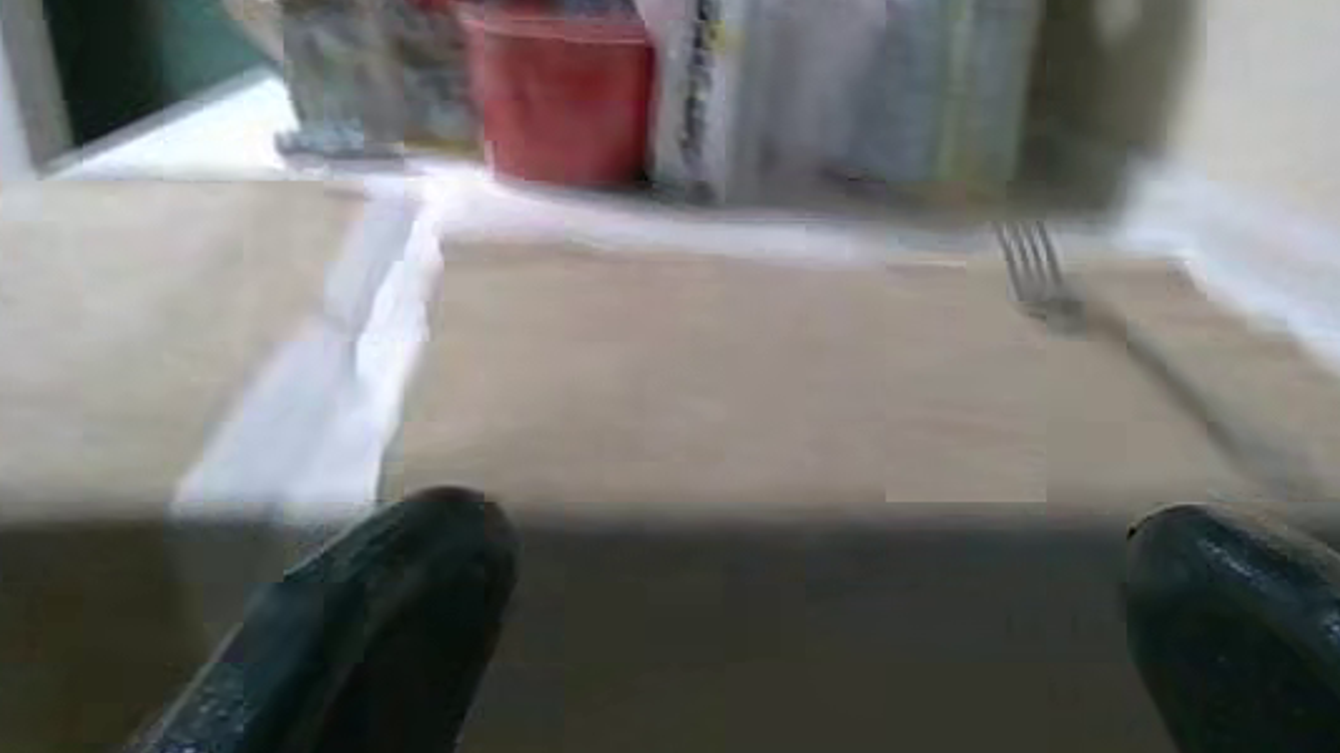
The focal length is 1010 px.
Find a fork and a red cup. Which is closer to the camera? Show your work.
Fork: pixel (1045, 297), depth ≈ 42.8 cm
Red cup: pixel (560, 84), depth ≈ 51.8 cm
Compare the depths: 42.8 < 51.8
Closer to the camera: fork
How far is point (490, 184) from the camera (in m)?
0.543
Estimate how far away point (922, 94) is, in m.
0.551
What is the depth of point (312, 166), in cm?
55.4
